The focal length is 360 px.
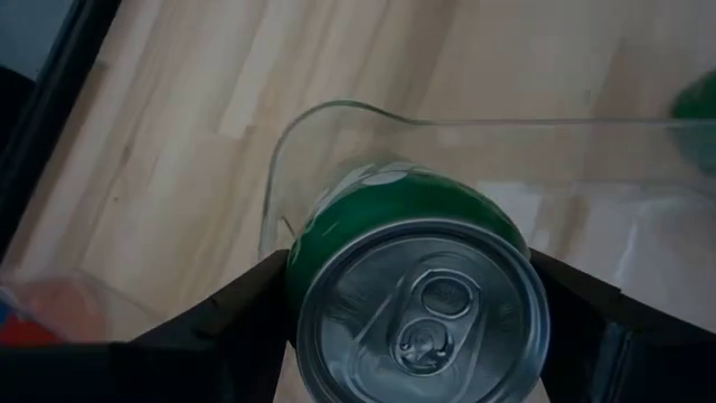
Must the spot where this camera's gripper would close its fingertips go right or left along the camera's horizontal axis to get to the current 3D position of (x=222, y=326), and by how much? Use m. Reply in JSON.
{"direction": "left", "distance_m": 0.034}

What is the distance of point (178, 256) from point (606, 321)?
0.269 metres

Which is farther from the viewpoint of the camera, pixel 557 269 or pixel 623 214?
pixel 623 214

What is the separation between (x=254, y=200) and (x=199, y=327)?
0.207 m

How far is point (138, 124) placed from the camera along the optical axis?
28.7cm

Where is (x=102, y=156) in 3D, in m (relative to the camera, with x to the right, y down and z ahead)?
(-0.207, -0.039, 0.287)

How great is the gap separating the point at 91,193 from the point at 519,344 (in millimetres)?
324

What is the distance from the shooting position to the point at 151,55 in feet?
0.968

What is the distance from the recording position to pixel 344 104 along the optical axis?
26.4 cm

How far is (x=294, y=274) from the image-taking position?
0.278 ft

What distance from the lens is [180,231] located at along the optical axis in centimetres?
26.7

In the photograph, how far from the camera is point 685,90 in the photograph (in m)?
0.230

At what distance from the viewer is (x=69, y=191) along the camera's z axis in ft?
0.940

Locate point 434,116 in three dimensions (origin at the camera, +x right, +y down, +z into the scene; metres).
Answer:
(0.052, -0.061, 0.252)

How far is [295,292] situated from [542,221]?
198 millimetres

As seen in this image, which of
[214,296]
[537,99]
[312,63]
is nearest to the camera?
[214,296]

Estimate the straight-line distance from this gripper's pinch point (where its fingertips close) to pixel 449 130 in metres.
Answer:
0.165

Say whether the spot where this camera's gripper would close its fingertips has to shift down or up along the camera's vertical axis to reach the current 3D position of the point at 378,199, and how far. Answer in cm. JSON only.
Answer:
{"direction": "up", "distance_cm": 2.0}

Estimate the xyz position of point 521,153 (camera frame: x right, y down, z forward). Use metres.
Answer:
(0.107, -0.034, 0.240)

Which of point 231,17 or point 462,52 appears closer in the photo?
point 462,52

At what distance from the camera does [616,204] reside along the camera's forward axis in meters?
0.226

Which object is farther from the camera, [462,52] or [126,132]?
[126,132]

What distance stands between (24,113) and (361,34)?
0.273m

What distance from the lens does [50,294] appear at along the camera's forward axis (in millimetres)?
275

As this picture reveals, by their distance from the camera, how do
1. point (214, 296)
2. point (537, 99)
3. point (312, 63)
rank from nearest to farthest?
point (214, 296) → point (537, 99) → point (312, 63)

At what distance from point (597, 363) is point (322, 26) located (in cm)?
27.8

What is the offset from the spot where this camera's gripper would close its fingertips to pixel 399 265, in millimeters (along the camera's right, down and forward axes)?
(-2, -6, -34)
